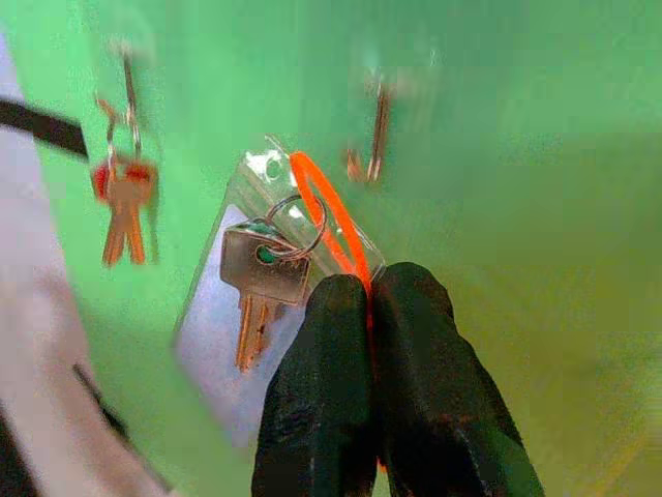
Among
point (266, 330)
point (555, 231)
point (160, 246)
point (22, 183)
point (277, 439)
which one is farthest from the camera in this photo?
point (22, 183)

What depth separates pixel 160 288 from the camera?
0.724ft

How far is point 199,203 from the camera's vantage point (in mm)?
179

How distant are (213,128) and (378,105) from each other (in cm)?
7.0

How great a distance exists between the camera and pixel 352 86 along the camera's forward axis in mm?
121

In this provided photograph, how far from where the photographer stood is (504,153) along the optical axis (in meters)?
0.11

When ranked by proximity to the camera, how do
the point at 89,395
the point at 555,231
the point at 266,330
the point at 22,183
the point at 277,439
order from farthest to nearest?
1. the point at 89,395
2. the point at 22,183
3. the point at 266,330
4. the point at 555,231
5. the point at 277,439

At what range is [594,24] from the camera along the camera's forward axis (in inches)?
3.52

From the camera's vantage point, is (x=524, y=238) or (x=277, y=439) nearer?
(x=277, y=439)

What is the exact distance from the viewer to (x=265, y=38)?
132mm

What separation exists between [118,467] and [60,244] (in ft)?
0.75

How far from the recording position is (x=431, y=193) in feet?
0.39

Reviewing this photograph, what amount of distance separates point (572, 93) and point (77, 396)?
1.391ft

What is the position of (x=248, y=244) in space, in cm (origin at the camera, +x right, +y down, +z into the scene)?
(-2.5, 0.0, 12.8)

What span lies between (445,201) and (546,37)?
0.04m

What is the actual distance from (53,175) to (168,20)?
0.471ft

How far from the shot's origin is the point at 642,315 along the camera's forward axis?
0.329ft

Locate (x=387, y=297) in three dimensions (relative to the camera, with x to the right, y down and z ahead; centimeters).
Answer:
(1.2, 1.1, 8.8)

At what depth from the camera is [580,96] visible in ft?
0.31

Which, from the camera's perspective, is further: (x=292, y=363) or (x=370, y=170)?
(x=370, y=170)

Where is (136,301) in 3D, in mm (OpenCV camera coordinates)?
(-113, 32, 243)

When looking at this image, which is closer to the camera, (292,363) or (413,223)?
(292,363)

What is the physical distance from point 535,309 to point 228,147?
11.6 cm
